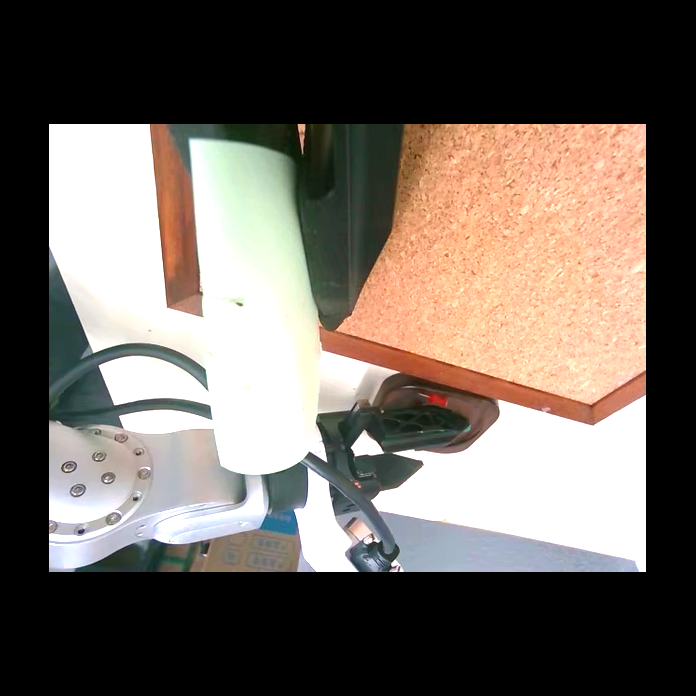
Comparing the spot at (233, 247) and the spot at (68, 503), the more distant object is the spot at (68, 503).
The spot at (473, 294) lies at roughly eighteen centimetres from the camera.
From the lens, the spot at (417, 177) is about fourteen centimetres away.
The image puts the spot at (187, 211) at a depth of sixteen centimetres.
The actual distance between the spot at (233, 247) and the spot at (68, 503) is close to seventeen centimetres.
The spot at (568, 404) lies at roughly twenty-four centimetres from the camera.
